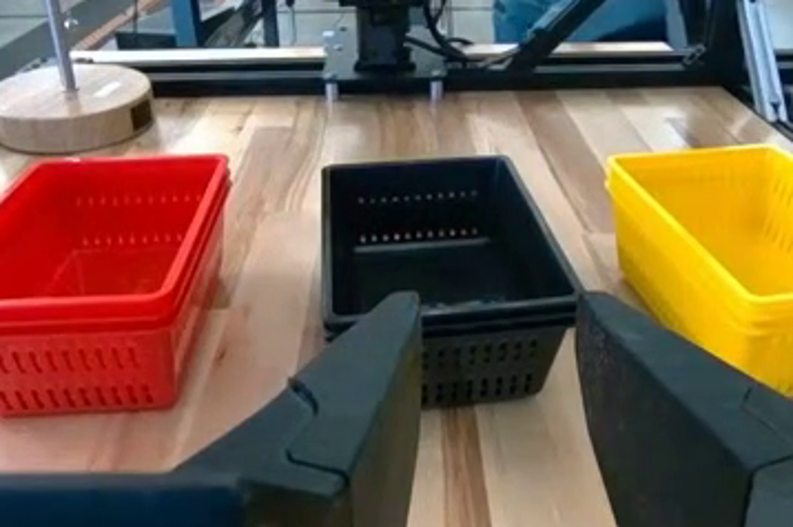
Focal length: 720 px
> From the tips of the fingers, how far is it to the black basket @ <435, 231>?
A: 15 inches
B: 23 inches
A: 15 inches
> Looking down the gripper's axis, how far ahead of the tips is the red basket @ <52, 311>?
A: 7 inches
B: 10 inches
A: 7 inches
> how far do I still have to push forward to be even with the yellow basket @ <745, 251>
A: 19 inches
B: 13 inches
C: 26 inches
B: 13 inches
> Left or right of the gripper: the red basket @ <52, 311>?
A: left
B: right
A: left
> Lateral offset direction of the yellow basket @ <745, 251> relative to the TCP: left or right?
A: right
B: left
A: right
